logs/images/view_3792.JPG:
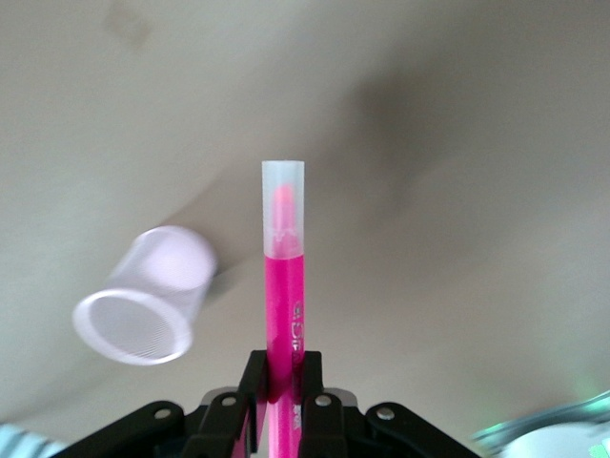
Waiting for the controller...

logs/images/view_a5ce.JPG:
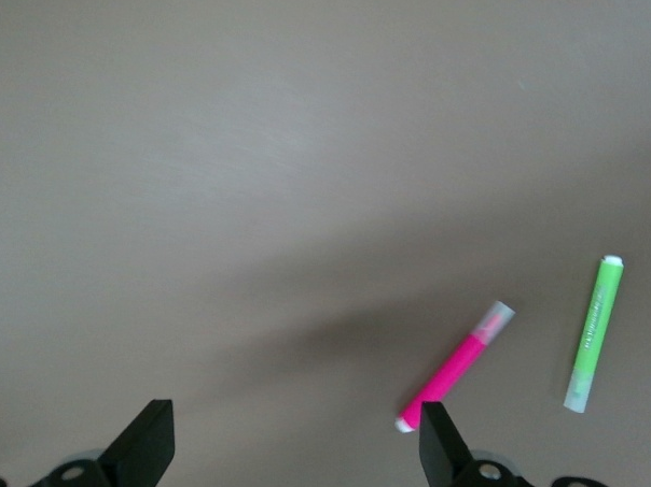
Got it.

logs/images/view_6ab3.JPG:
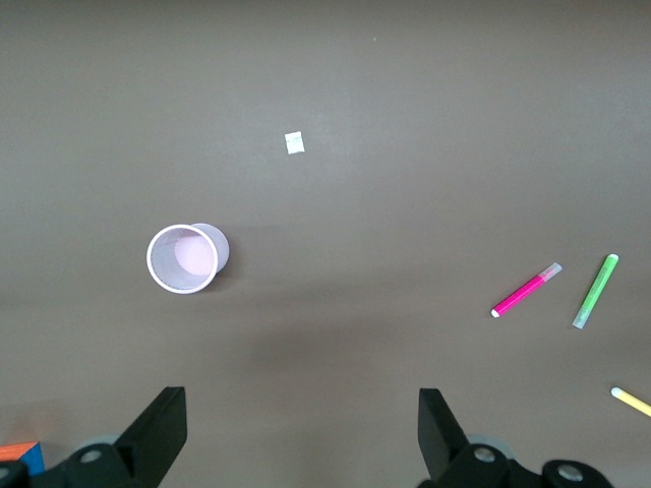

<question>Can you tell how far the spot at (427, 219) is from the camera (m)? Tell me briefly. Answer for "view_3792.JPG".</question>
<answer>Maybe 0.335 meters.</answer>
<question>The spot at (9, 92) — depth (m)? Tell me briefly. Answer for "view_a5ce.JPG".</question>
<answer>The camera is 0.302 meters from the spot at (9, 92).</answer>
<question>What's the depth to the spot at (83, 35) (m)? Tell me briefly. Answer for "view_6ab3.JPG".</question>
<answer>0.549 meters or so.</answer>
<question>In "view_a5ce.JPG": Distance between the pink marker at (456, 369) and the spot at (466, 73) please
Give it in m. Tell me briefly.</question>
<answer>I'd say 0.231 meters.</answer>
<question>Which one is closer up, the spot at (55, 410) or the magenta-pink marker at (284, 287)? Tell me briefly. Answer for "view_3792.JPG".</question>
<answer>Going with the magenta-pink marker at (284, 287).</answer>
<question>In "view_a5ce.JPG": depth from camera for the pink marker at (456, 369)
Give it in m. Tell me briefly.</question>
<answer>Its depth is about 0.334 meters.</answer>
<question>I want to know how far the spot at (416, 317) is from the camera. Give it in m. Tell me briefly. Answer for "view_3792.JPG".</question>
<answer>I'd estimate 0.407 meters.</answer>
